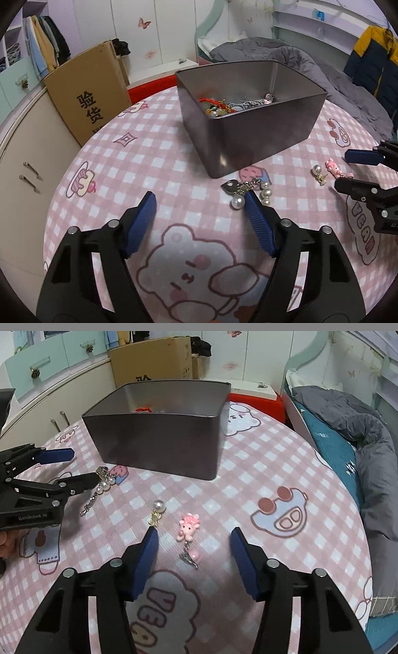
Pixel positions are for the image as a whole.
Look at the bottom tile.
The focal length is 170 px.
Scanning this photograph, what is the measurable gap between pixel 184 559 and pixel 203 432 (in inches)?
3.73

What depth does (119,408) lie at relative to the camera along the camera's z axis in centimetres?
18.7

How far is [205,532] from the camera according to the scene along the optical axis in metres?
0.132

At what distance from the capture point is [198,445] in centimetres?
13.2

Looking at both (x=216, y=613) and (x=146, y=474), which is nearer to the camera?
(x=216, y=613)

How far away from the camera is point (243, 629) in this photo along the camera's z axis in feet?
0.281

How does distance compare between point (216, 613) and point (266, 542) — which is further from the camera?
point (266, 542)

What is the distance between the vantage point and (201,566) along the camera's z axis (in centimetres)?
11.6

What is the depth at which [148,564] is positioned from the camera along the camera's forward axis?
9.1 cm

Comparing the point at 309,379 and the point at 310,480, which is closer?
the point at 310,480

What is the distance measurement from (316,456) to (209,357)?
1509mm

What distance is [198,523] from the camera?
13.5cm

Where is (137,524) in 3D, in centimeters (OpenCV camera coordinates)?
(-5.2, 2.7, 13.6)

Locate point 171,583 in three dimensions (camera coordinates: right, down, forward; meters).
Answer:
(-0.019, 0.065, 0.108)

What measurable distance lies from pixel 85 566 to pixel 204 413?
213mm

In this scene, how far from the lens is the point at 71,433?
239 mm

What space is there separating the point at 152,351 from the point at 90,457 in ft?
2.805

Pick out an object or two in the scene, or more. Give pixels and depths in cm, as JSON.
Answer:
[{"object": "clasp", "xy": [189, 529], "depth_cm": 13.1}, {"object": "single pearl drop earring", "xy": [157, 510], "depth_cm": 14.0}]
